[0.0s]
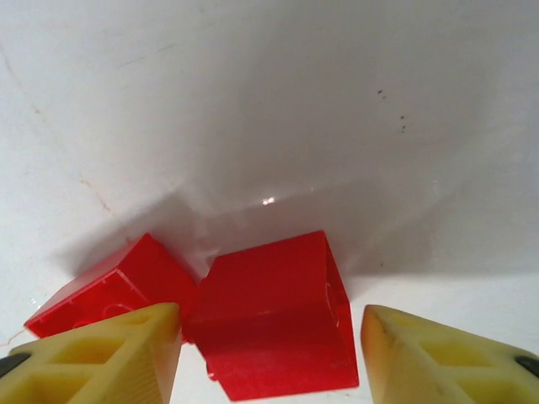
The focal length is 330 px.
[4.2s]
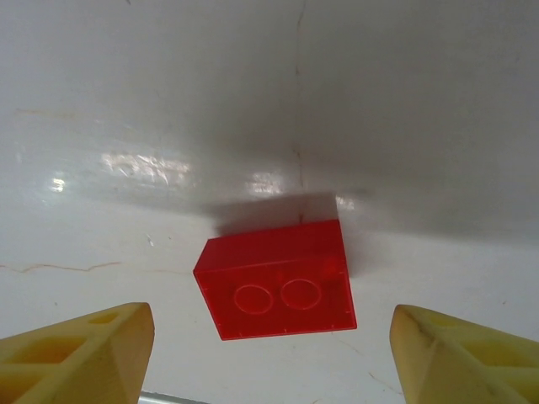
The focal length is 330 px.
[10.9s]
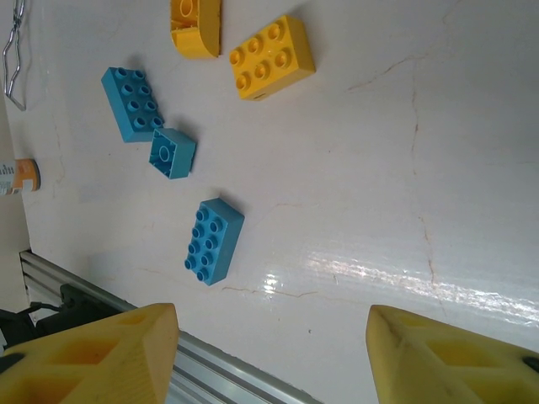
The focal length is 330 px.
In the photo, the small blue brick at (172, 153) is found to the left of the gripper.
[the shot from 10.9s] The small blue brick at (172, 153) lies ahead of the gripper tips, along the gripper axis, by 187 mm.
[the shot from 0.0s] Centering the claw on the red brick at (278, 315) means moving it 1 mm right and 13 mm up.
